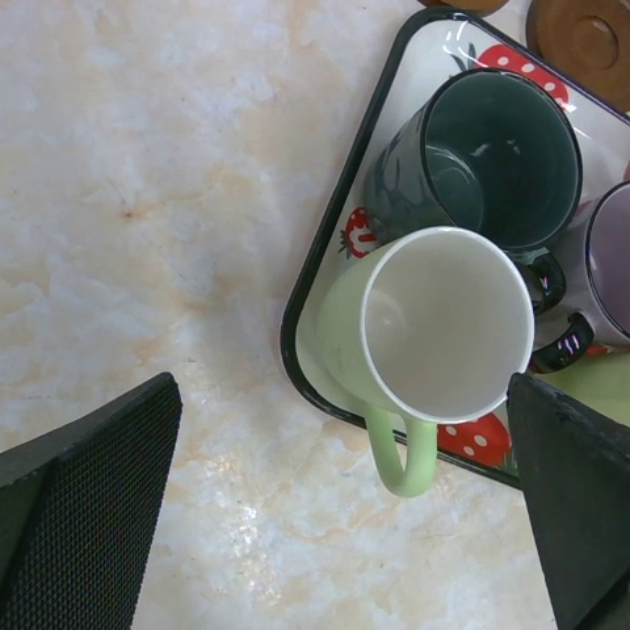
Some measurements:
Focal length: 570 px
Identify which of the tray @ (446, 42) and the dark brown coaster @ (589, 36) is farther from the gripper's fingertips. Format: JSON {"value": "dark brown coaster"}
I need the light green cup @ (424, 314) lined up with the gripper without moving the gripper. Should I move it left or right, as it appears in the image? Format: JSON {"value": "left"}
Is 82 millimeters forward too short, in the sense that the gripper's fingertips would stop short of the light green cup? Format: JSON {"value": true}
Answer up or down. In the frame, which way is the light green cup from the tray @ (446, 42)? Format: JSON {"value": "down"}
